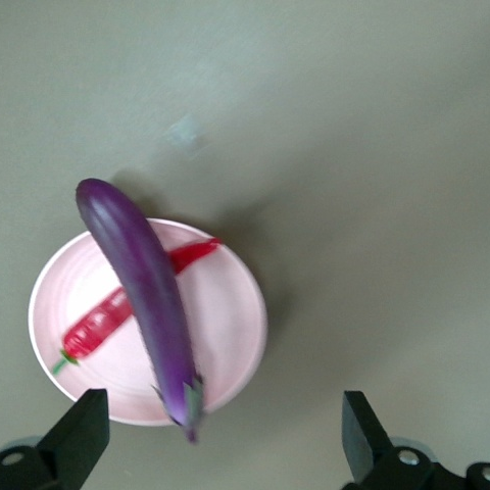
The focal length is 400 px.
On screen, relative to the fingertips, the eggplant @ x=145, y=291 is higher.
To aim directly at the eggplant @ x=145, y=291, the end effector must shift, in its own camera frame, up.
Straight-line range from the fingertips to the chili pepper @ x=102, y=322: 192mm.
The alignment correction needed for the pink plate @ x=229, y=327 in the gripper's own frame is 11mm to the left and 25mm down.
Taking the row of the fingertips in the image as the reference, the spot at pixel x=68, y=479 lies below it.
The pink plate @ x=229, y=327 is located 196mm from the end effector's fingertips.
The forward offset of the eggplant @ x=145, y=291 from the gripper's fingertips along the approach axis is 122mm.
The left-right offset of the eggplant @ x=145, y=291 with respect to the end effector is 66mm to the left.
